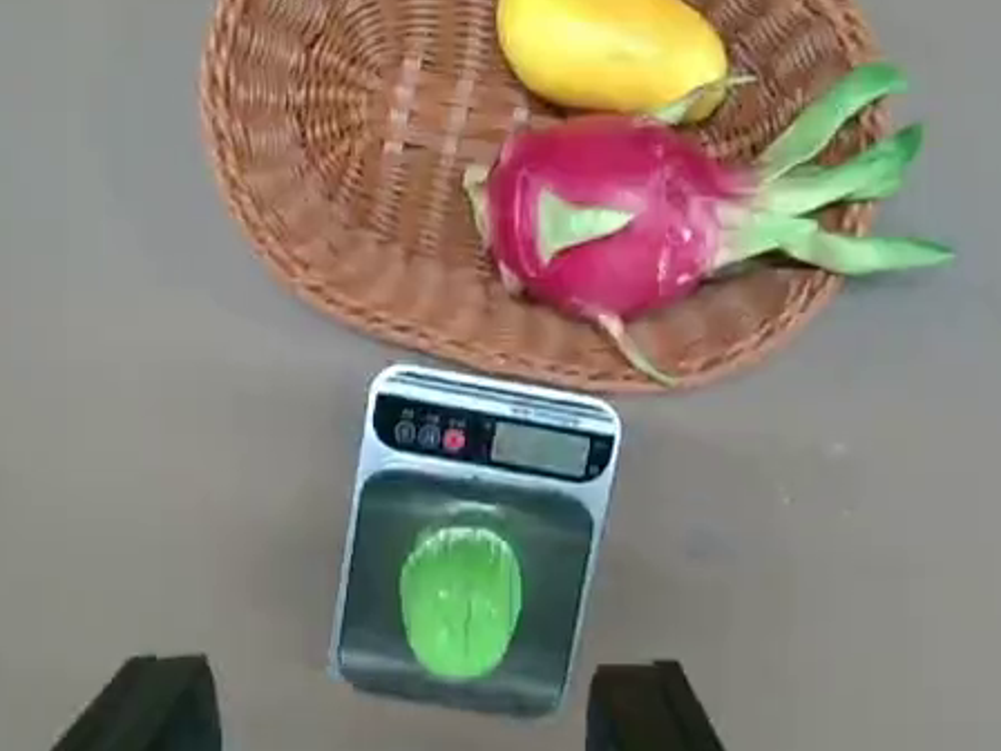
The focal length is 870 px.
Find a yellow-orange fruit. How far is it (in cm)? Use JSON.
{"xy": [606, 41], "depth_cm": 41.8}
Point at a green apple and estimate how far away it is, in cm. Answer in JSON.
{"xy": [461, 595], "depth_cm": 43.8}
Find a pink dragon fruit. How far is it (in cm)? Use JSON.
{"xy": [620, 217], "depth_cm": 36.9}
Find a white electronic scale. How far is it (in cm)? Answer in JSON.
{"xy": [497, 445], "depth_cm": 50.4}
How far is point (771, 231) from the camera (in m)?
0.383
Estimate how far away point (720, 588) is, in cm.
53.5
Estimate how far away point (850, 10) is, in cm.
41.3
